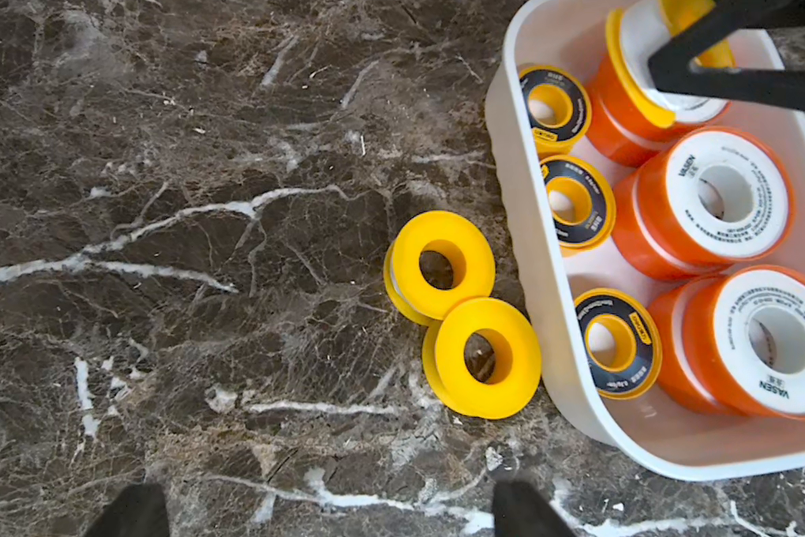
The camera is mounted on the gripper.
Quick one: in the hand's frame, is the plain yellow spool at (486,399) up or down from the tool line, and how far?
11.9 cm down

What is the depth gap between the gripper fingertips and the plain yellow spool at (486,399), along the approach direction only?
roughly 14.0 cm

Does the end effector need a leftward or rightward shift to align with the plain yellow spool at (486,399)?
right

